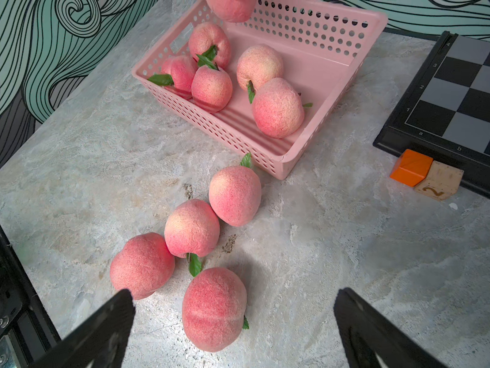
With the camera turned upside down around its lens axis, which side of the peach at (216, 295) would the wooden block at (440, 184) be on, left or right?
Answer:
left
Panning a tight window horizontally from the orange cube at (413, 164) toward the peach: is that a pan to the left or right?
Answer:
left
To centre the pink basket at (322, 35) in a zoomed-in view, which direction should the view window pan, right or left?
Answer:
right
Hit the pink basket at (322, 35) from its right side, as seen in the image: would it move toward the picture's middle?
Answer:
yes
